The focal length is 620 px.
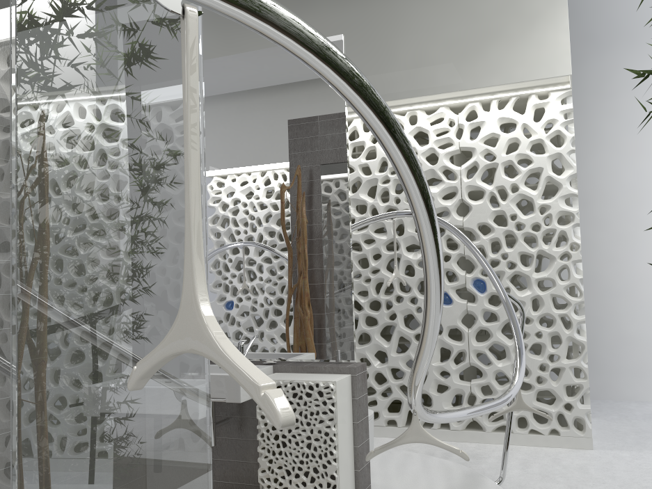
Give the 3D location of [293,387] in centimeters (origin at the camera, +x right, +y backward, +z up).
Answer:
(-19, -365, -85)

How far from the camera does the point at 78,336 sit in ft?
5.22

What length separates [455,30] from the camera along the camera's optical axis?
5382 millimetres

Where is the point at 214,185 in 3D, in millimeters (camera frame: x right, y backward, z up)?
(-731, -4065, 388)

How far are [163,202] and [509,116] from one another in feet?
14.3

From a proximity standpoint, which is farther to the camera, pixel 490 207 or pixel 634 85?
pixel 634 85

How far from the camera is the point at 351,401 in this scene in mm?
3493

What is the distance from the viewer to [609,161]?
24.0 ft

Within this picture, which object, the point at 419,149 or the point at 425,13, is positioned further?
the point at 419,149

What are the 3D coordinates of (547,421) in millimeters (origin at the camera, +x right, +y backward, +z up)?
(1942, -5368, -1546)

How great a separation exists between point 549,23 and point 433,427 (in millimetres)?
3678

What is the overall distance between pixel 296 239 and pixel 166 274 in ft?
6.28

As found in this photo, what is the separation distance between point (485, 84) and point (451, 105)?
56 cm

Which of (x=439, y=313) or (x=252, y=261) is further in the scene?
(x=252, y=261)

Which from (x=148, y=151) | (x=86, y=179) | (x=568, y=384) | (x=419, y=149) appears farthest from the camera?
(x=419, y=149)

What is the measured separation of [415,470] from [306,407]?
1.42m

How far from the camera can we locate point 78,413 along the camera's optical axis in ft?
5.16

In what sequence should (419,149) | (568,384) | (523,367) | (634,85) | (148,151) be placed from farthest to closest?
1. (634,85)
2. (419,149)
3. (568,384)
4. (523,367)
5. (148,151)

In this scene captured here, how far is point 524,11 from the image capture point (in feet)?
17.0

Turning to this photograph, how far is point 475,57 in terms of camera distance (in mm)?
5303

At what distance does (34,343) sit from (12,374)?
82 mm

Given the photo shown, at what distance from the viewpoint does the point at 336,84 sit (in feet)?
3.67

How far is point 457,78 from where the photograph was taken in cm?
535
